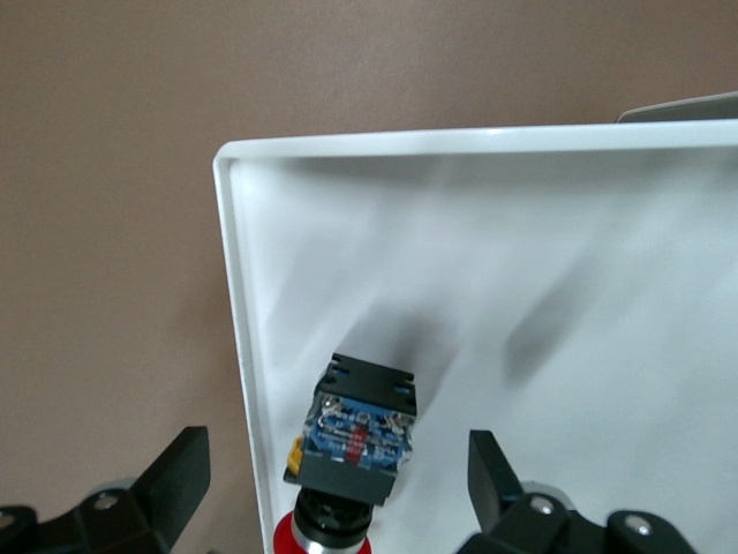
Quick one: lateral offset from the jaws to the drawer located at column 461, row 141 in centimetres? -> 3.2 to the right
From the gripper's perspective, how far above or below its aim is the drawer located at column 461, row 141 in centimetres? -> 9.9 up
